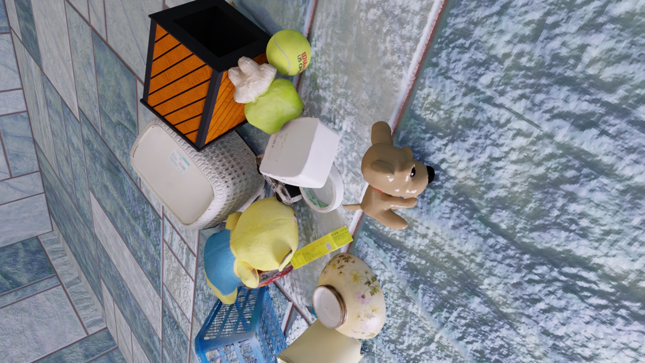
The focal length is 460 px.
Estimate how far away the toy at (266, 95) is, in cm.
66.7
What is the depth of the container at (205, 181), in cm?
87.9
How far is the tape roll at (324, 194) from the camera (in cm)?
75.2
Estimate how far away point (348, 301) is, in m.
0.723
